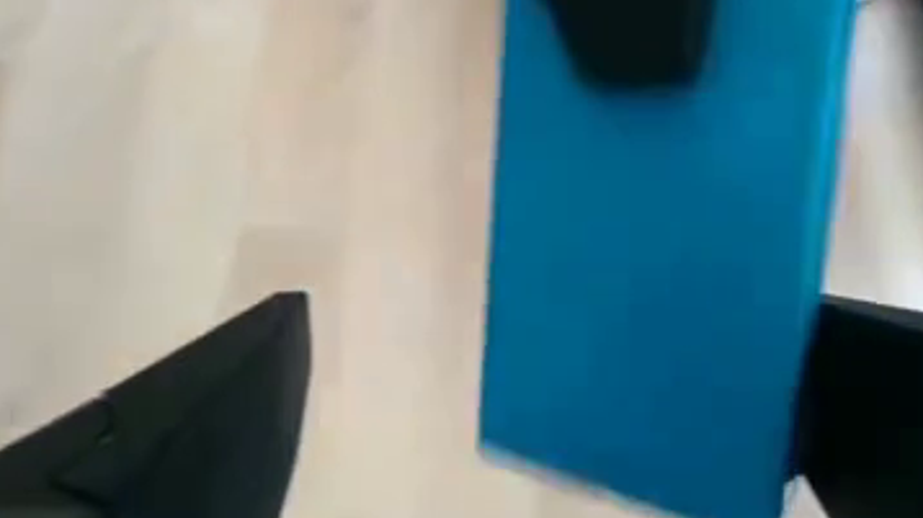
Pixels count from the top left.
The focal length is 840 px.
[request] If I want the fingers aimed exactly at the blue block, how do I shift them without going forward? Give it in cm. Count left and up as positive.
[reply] [-1.1, +2.5]
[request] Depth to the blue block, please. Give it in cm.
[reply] 8.8
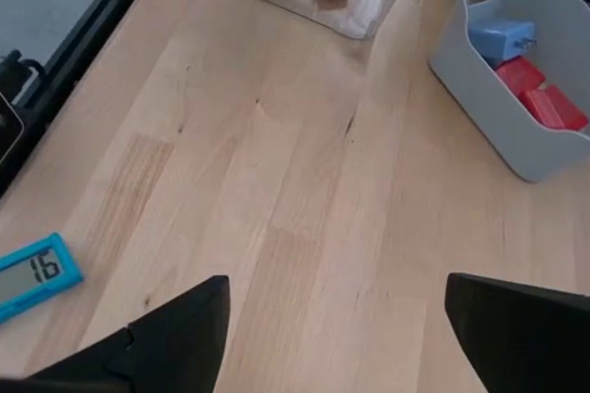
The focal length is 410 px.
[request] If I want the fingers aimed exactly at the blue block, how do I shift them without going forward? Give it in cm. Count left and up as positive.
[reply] [-19.3, +9.0]
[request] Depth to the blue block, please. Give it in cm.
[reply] 41.8
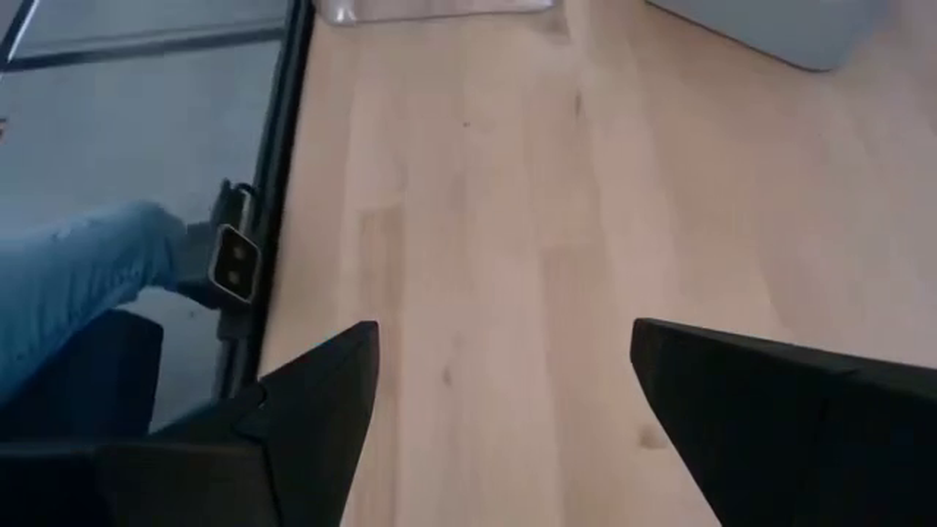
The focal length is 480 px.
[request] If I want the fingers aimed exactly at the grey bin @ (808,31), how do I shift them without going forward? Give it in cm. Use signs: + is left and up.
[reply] [-23.6, +9.3]
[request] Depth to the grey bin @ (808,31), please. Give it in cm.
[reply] 34.0
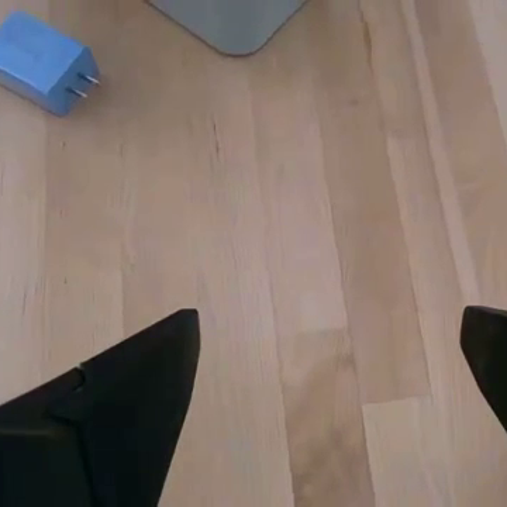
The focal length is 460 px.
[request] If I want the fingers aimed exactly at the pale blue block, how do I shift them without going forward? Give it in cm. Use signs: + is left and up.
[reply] [+17.7, +6.8]
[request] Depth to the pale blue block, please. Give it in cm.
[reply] 29.4
